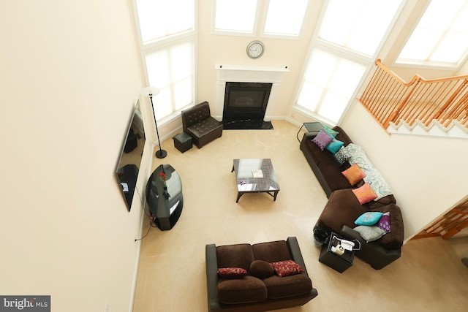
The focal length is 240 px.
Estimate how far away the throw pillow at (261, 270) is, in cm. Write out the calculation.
Edges: (249, 269), (274, 269)
Real span ≈ 32.2 cm
Apparent span = 274 − 249 = 25 px
Distance from the camera = focal length × real span / apparent span = 240 × 32.2 / 25 = 309.1 cm
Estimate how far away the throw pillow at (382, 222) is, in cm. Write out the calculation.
Edges: (385, 212), (386, 233)
Real span ≈ 35.1 cm
Apparent span = √((386 − 385)² + (233 − 212)²) = 21 px
Distance from the camera = focal length × real span / apparent span = 240 × 35.1 / 21 = 401.1 cm
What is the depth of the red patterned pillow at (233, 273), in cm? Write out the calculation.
Edges: (217, 272), (247, 272)
Real span ≈ 39.1 cm
Apparent span = 247 − 217 = 30 px
Distance from the camera = focal length × real span / apparent span = 240 × 39.1 / 30 = 312.8 cm
